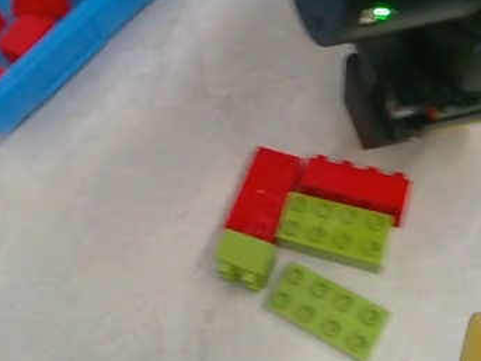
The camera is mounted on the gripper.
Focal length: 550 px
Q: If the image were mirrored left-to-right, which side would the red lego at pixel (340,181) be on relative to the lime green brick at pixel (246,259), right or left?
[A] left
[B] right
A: A
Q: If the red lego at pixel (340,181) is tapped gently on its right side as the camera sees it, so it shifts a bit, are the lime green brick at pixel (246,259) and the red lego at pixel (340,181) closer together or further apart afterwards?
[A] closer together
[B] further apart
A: A
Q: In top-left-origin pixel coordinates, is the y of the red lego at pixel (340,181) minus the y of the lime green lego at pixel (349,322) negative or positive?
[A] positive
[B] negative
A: B
